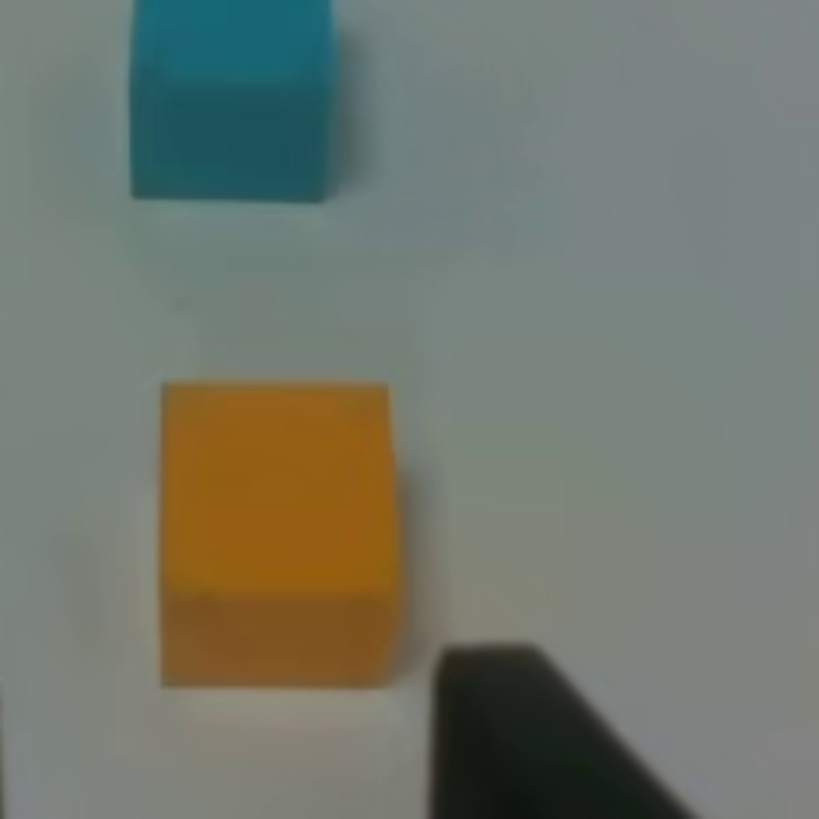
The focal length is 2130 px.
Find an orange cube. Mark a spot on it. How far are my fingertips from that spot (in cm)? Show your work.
Where the fingertips would meet: pixel (167, 761), depth ≈ 12.0 cm
Orange cube: pixel (281, 498), depth ≈ 35.4 cm
Ahead = object depth - fingertip depth = 35.4 - 12.0 = 23.4 cm
Right of the fingertips ≈ 2.4 cm
Down from the fingertips ≈ 1.5 cm
Distance = √(ahead² + right² + down²) = √(23.4² + 2.4² + 1.5²) = 23.6 cm
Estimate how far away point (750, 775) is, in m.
0.367
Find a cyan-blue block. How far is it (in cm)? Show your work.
Location: (236, 1)
Edge pixels: (131, 66), (334, 66)
Size in pixels = 334 - 131 = 203 px
Physical size ≈ 3.9 cm
Depth = focal length · physical size / size in pixels = 2130 · 3.9 / 203 = 40.9 cm
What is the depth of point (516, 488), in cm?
40.0
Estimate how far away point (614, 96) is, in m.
0.461
